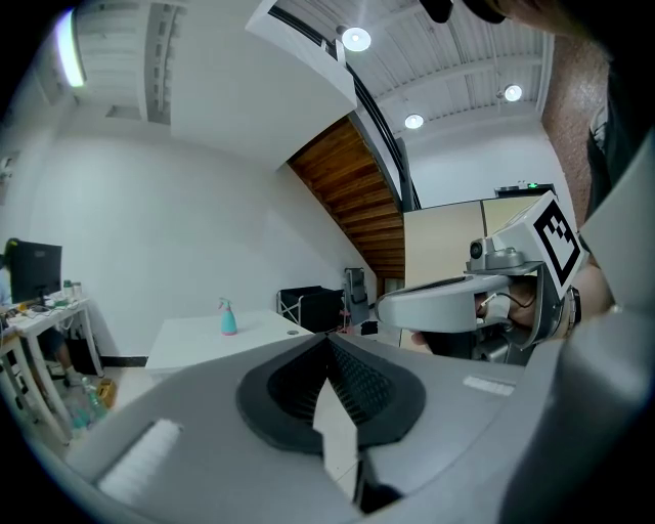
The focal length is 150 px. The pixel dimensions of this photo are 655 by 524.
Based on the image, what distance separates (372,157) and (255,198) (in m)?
1.534

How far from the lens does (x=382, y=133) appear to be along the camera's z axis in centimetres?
159.9

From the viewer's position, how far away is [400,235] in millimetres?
2508

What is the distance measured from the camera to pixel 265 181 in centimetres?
188.4

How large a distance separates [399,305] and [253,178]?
221.2 cm

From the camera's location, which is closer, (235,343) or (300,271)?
(235,343)

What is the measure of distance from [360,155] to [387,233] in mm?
1453

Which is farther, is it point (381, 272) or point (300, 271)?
point (381, 272)

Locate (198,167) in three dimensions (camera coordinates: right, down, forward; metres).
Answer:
(-1.433, -1.019, 1.272)

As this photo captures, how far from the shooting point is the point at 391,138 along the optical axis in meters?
1.774

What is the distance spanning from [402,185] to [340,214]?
117.0 cm

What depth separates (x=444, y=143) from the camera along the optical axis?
10.024 ft

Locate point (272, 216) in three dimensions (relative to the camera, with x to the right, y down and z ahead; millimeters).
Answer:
(-723, -566, 1971)

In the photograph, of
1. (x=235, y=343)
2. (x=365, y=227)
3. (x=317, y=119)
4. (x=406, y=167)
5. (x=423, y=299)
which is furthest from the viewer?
(x=365, y=227)

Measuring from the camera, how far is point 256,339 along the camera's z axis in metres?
0.693

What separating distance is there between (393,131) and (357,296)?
5516 millimetres

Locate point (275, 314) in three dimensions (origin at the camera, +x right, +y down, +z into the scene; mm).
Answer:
(-383, 425, 1096)

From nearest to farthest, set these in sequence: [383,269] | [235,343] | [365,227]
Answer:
[235,343]
[365,227]
[383,269]

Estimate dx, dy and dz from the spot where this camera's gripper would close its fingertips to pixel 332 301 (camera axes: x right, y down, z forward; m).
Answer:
(0.065, 0.518, 1.899)

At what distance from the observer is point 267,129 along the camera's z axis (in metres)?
1.268

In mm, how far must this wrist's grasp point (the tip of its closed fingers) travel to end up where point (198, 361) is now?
683

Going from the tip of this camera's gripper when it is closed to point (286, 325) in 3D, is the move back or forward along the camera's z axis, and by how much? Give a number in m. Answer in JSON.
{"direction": "forward", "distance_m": 0.793}

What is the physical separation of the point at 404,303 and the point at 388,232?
2.810 meters

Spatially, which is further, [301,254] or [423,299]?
[301,254]

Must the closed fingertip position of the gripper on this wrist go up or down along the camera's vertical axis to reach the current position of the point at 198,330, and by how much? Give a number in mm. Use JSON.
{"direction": "down", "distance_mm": 350}

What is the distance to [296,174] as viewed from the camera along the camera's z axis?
2233mm

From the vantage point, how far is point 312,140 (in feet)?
5.599
